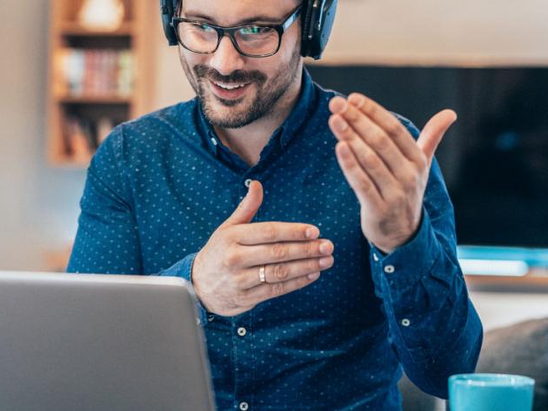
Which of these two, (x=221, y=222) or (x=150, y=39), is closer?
(x=221, y=222)

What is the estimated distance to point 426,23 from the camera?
447 cm

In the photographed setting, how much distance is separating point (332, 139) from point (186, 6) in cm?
30

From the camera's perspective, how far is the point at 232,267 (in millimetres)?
1025

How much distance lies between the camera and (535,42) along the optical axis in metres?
4.38

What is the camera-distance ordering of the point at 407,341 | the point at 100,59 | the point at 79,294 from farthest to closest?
the point at 100,59 > the point at 407,341 > the point at 79,294

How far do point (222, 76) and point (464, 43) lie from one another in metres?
3.28

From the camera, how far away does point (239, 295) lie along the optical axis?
3.46 feet

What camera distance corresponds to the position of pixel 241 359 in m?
1.36

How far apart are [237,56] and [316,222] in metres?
0.26

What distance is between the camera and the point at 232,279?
3.41 ft

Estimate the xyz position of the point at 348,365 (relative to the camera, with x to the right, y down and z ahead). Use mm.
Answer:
(105, 226, 1367)

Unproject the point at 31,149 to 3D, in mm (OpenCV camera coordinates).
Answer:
(-1190, -272, 4747)

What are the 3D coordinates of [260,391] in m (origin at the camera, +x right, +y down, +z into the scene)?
(-0.02, 0.26, 1.36)

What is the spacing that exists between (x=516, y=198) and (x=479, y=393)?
3.46 meters

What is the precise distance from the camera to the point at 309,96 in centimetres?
149

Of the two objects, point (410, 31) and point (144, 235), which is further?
point (410, 31)

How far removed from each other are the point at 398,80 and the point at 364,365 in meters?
3.05

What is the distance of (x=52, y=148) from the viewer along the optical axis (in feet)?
14.7

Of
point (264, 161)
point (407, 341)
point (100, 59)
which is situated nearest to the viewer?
point (407, 341)

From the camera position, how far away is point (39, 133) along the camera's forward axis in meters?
4.82

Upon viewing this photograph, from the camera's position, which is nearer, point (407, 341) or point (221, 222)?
point (407, 341)

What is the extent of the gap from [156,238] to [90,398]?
59 cm
